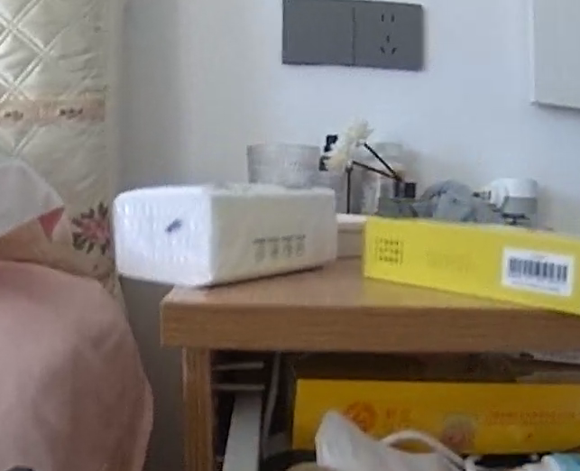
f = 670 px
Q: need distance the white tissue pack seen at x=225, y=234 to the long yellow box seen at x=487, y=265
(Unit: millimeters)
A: about 153 mm
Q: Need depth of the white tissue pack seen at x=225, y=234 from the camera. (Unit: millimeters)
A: about 388 mm
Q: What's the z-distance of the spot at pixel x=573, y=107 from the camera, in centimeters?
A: about 78.2 cm
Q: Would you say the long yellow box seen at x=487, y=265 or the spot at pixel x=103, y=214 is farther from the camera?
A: the spot at pixel x=103, y=214
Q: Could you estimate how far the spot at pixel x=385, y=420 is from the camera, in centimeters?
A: about 39.7 cm
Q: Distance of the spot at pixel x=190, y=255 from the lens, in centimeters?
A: about 38.8 cm
